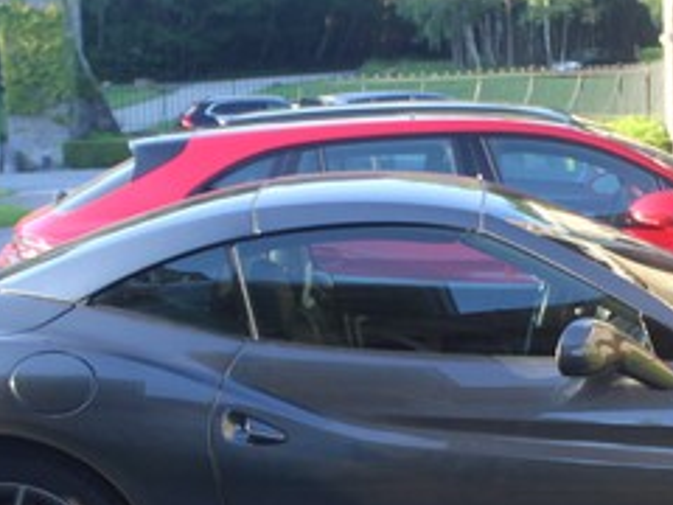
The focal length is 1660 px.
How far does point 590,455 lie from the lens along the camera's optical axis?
429cm

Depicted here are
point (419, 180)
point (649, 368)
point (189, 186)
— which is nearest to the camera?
point (649, 368)

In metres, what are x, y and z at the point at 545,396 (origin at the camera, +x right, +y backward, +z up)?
(0.55, -4.38, -0.38)

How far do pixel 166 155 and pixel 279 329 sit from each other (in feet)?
10.9

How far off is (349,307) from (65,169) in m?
43.5

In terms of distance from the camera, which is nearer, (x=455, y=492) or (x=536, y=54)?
(x=455, y=492)

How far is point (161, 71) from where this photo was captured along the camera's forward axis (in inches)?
3005

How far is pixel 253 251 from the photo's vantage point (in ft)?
15.6

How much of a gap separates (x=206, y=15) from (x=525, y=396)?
244ft

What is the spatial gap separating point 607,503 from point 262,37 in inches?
3067

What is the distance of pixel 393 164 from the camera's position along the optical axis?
7777mm

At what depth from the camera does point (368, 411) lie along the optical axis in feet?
14.5

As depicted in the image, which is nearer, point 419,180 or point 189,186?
point 419,180

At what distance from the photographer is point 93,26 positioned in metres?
74.7

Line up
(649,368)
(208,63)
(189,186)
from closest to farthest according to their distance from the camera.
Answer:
1. (649,368)
2. (189,186)
3. (208,63)

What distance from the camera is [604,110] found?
166 ft

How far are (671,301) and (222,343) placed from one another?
126 cm

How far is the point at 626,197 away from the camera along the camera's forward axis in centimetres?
762

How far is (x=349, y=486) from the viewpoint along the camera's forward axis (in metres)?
4.39

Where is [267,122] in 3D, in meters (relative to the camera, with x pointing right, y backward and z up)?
(-0.33, -8.35, 0.64)

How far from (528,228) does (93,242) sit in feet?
4.24

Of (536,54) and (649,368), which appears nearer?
(649,368)

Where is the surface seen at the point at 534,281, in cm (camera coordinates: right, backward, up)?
(55, -459, -8)
